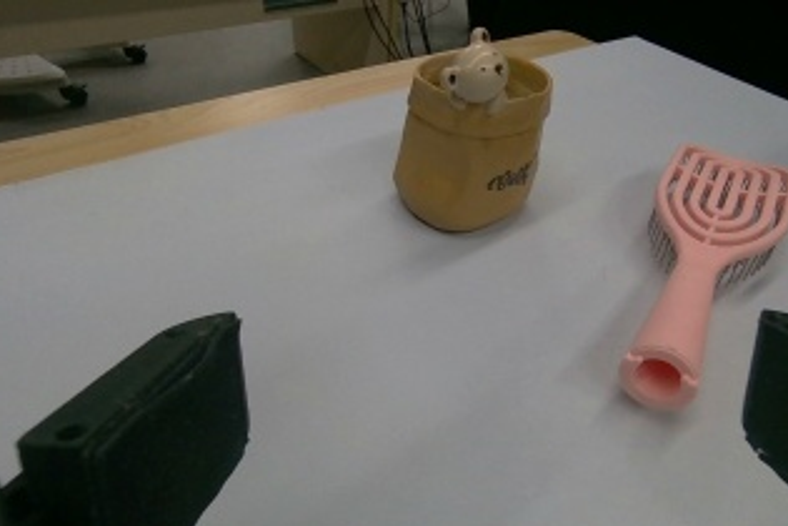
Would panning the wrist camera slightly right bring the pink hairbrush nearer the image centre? yes
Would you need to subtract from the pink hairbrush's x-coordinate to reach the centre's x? yes
